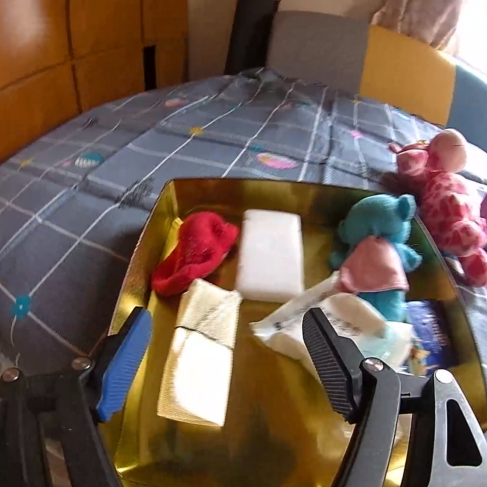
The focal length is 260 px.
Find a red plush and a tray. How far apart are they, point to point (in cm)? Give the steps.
Red plush: pixel (206, 238), depth ~ 22.3 cm
Tray: pixel (282, 440), depth ~ 13.8 cm
Offset in the image plane ~ 14.9 cm
Depth offset = 22.3 - 13.8 = 8.5 cm
Straight-line distance = sqrt(offset in the image plane**2 + depth offset**2) = sqrt(14.9**2 + 8.5**2) = 17.2 cm
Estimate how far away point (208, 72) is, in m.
1.179
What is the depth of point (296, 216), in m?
0.259
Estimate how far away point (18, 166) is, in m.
0.399
